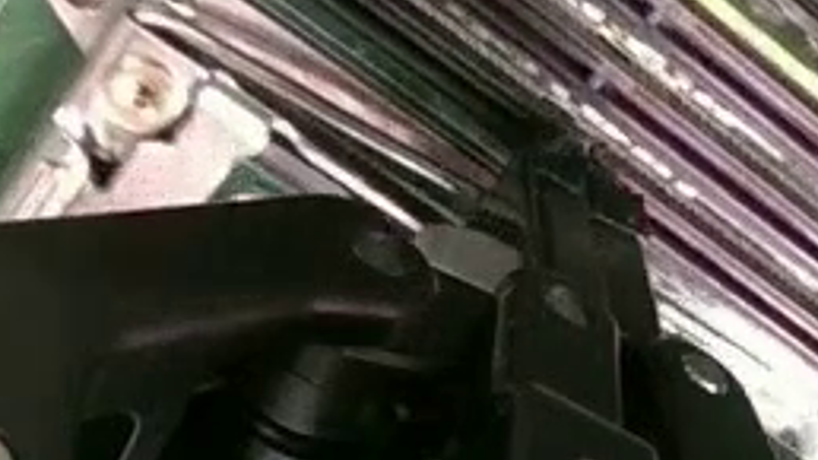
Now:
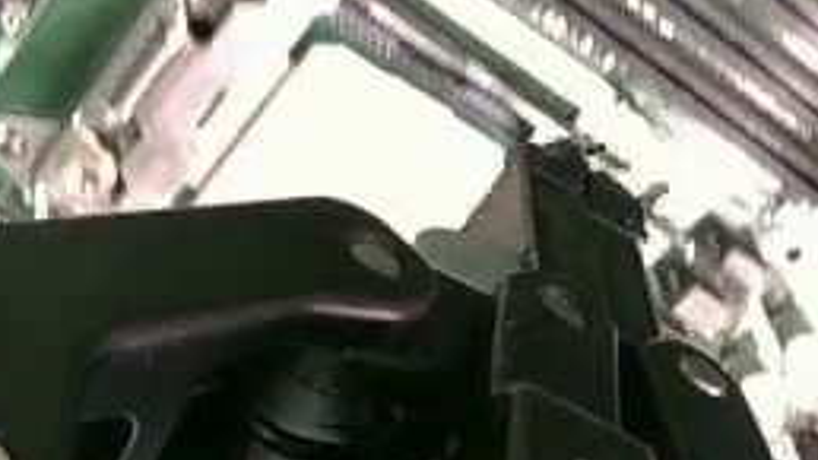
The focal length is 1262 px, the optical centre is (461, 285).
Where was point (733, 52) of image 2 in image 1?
[770, 223]
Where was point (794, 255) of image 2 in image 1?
out of view
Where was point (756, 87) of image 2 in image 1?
[798, 266]
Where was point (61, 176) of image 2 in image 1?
out of view
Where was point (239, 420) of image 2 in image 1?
on the gripper
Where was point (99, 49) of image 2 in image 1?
out of view
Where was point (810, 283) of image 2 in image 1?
out of view
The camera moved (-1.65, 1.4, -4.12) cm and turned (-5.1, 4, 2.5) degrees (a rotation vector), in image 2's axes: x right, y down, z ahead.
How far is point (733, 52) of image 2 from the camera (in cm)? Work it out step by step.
Same point in image 1: (770, 223)
Lens distortion: small
Without the rotation = (770, 223) rotated by (5.1, -4, -2.5) degrees = (675, 100)
Parallax in x = 675 - 733 = -58 px
Pixels from centre = 675 - 461 = 214 px
Depth = (focal length * move right - pixels from centre * move ahead) / parallax = (1262 * (-1.65) - 214 * (-4.12)) / (-58) = (-2082.3 - (-881.68)) / (-58) = -1200.62 / (-58) = 20.7 cm
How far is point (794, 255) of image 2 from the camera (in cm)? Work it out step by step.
Same point in image 1: out of view, so can't triangulate
Depth by eye: about 23.3 cm
